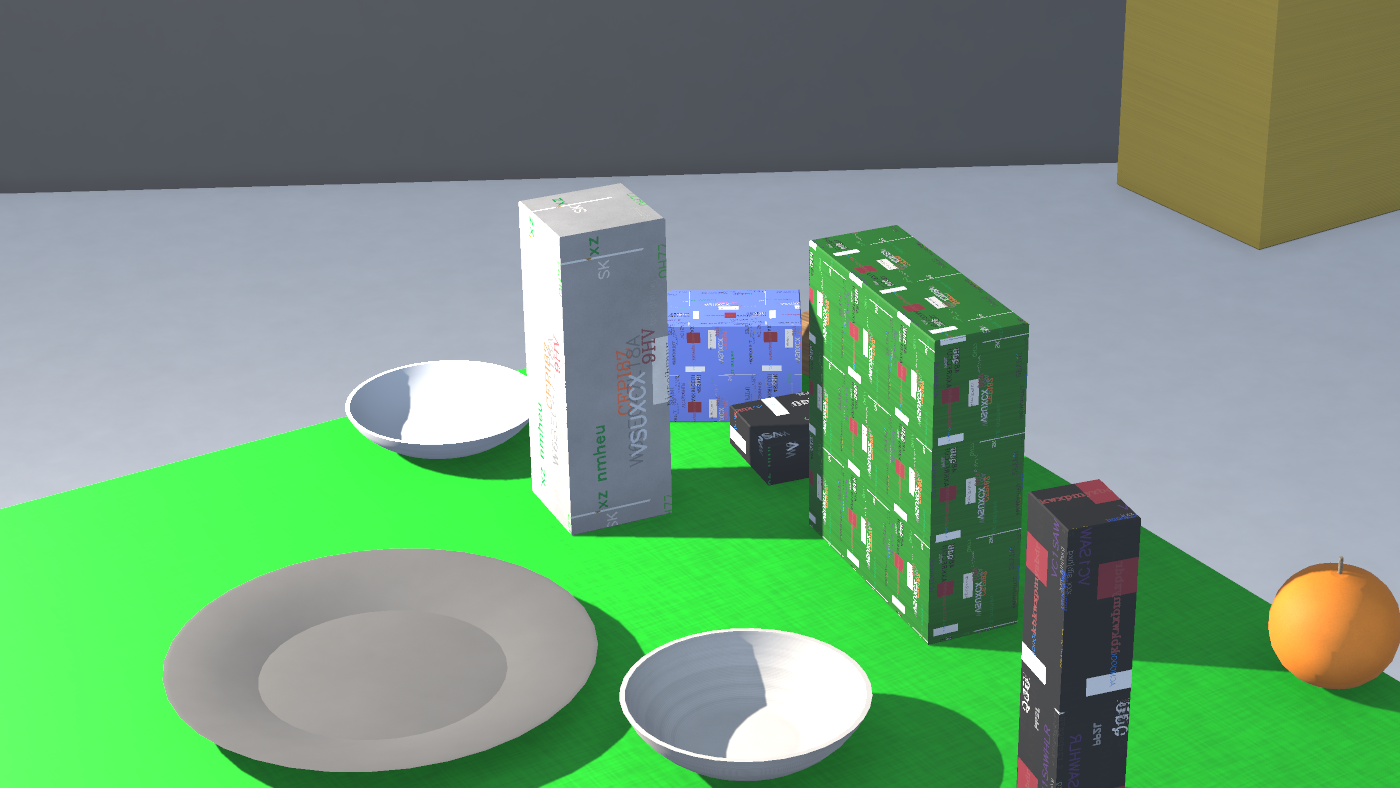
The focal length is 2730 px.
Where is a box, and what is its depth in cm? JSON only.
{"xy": [917, 430], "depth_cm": 156.5}
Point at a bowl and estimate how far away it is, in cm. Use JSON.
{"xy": [745, 702], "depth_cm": 154.4}
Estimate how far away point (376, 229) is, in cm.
459.5
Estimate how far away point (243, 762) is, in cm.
150.5
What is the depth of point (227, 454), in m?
1.849
